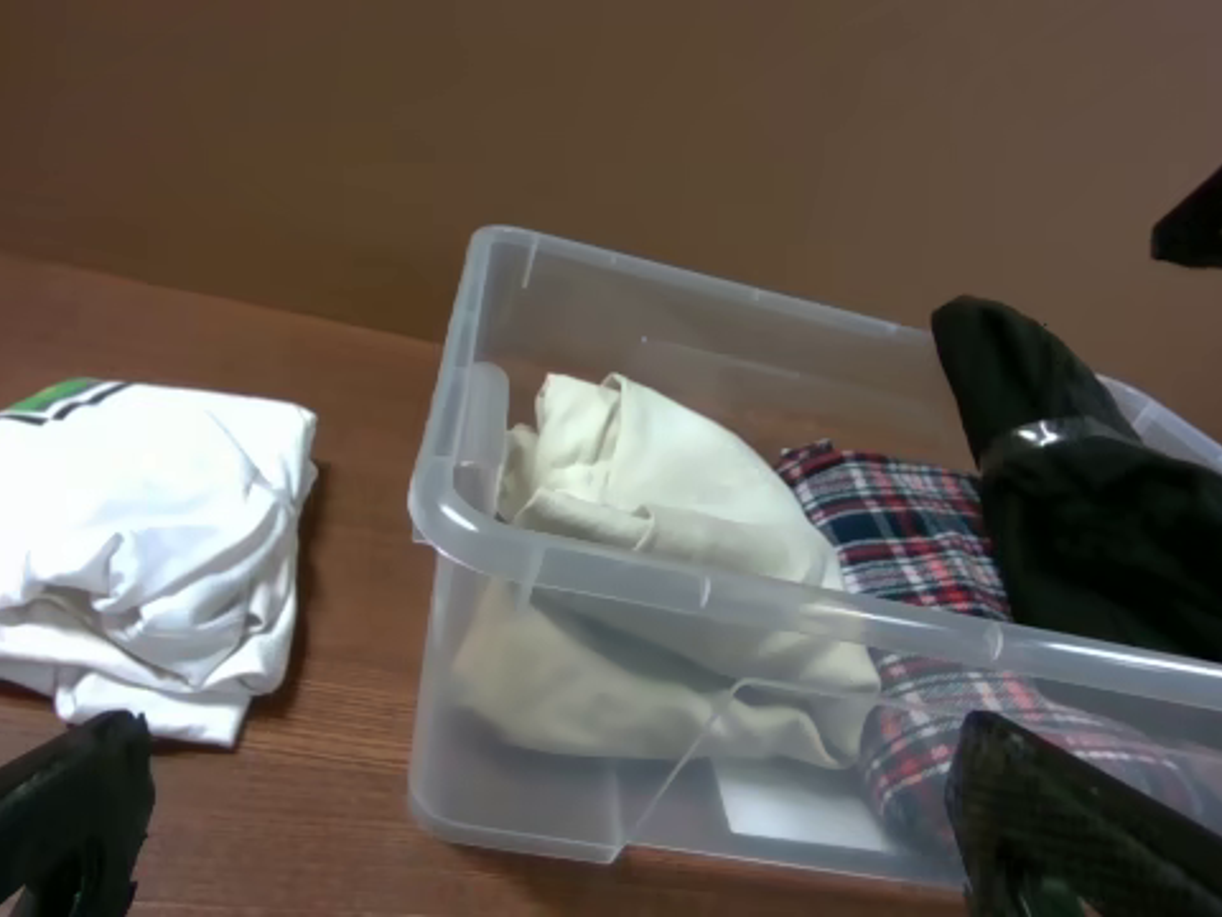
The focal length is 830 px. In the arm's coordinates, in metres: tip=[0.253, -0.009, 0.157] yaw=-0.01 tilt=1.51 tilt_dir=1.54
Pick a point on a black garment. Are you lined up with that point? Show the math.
Black garment: pixel (1116, 538)
Going straight down, the gripper lands: below the picture
Gap right in the picture ≈ 0.247 m
Gap up in the picture ≈ 0.203 m
Picture right, in the arm's axes = (cos(yaw), sin(yaw)) = (cos(-0.01), sin(-0.01)) = (1.000, -0.010)
Picture up, in the arm's axes = (-sin(yaw), cos(yaw)) = (0.010, 1.000)
Move = gap right * picture right + gap up * picture up = 0.247 * (1.000, -0.010) + 0.203 * (0.010, 1.000) = (0.249, 0.201) m
Target = tip + move = (0.253, -0.009) + (0.249, 0.201) = (0.502, 0.192) m
Distance to move = sqrt(0.249^2 + 0.201^2) = 0.320 m
Lined up (within 0.02 m)? 0.320 >= 0.02, so no
